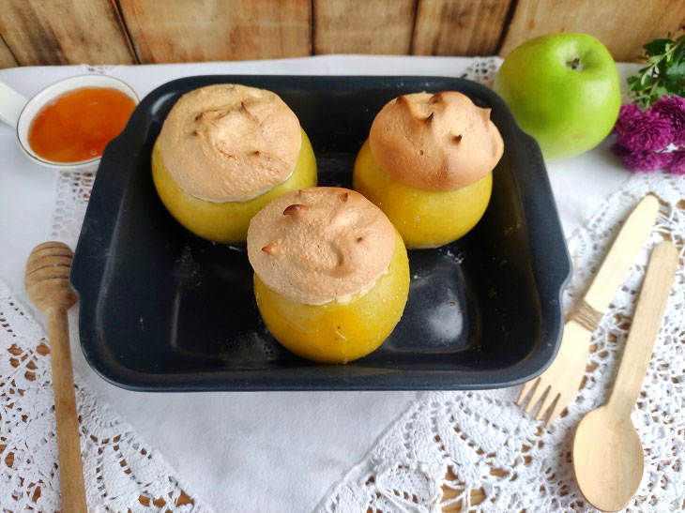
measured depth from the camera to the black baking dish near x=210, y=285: 403 millimeters
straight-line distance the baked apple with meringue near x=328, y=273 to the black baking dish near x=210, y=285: 106 millimeters
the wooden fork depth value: 398 millimeters
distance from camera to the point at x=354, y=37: 495 millimeters
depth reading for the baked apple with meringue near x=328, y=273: 324 millimeters
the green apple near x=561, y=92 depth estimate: 418 millimeters
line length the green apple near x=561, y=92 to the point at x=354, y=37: 157 millimeters
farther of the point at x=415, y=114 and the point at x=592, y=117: the point at x=592, y=117
